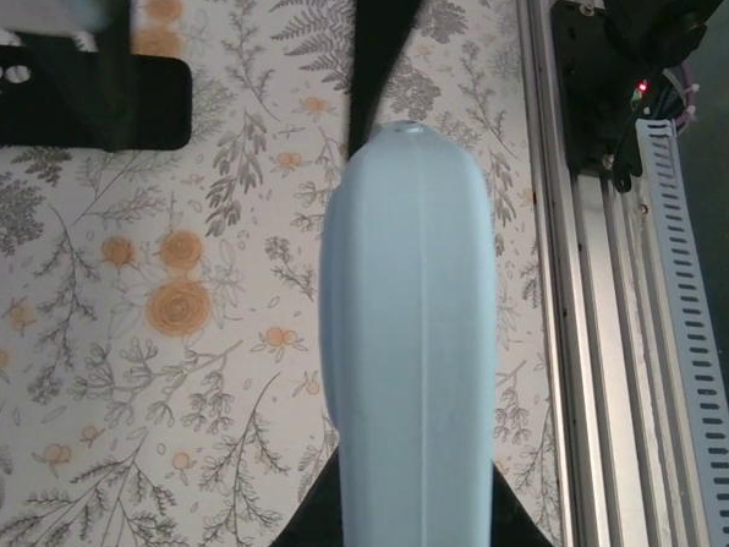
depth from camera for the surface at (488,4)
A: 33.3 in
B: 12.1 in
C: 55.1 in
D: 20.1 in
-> D: 20.1 in
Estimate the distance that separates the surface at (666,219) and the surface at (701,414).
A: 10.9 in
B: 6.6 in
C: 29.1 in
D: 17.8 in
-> B: 6.6 in
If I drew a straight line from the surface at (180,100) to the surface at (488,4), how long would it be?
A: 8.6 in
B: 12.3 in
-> B: 12.3 in
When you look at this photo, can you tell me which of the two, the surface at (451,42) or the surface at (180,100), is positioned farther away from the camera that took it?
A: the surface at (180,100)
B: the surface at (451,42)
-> B: the surface at (451,42)
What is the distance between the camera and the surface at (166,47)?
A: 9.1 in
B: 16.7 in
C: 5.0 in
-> B: 16.7 in
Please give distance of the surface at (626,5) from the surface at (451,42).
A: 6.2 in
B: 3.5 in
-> A: 6.2 in
